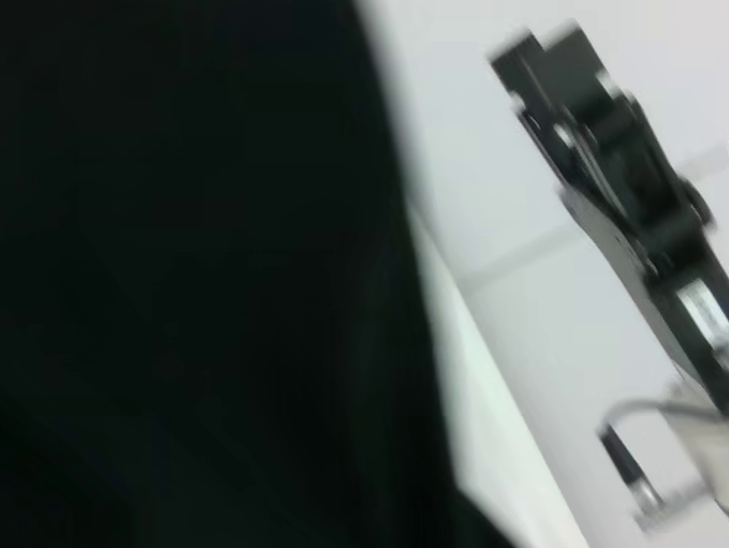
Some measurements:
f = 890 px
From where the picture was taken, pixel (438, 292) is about 655 millimeters away.
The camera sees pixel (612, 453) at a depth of 694 millimeters.
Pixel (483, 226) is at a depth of 719 millimeters.
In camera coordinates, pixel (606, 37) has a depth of 681 millimeters.
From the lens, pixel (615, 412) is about 696 millimeters away.
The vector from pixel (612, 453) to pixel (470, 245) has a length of 195 millimeters.
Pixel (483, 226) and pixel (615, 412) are 176 millimeters apart.
